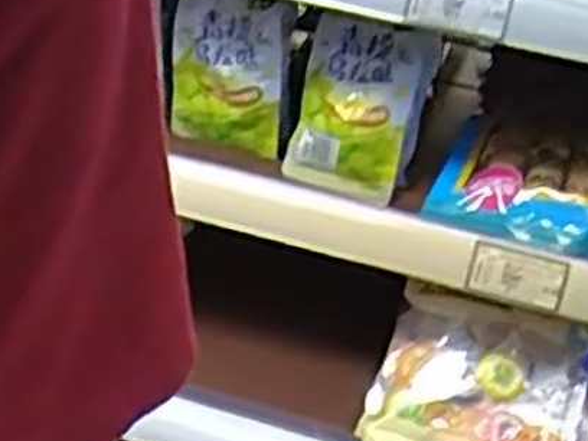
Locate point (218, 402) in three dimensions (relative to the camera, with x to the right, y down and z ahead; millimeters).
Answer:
(-55, 132, 763)

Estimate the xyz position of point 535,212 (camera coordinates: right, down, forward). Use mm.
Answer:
(161, -5, 704)

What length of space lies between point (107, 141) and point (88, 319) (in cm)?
6.0

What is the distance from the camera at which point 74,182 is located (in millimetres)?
287

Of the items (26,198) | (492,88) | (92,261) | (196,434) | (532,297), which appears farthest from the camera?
(492,88)

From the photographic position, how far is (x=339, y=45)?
0.73 metres

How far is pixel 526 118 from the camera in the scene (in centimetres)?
78.7

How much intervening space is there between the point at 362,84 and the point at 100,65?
462mm

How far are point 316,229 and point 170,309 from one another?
393 millimetres

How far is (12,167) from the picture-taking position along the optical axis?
268 mm

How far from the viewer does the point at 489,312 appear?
783mm

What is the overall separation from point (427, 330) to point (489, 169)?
0.423 ft

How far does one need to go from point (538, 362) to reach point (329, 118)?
23.0 cm

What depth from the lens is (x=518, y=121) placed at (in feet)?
2.60

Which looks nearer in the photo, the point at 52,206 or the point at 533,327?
the point at 52,206

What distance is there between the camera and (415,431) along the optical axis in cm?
75.9

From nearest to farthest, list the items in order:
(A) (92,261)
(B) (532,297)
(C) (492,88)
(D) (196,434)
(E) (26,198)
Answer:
1. (E) (26,198)
2. (A) (92,261)
3. (B) (532,297)
4. (D) (196,434)
5. (C) (492,88)

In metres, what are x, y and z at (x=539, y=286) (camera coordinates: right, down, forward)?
(0.161, 0.043, 0.691)

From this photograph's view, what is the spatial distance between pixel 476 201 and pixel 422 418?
0.16m

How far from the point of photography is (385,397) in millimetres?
778

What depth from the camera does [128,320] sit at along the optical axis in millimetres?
338

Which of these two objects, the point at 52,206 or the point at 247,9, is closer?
the point at 52,206
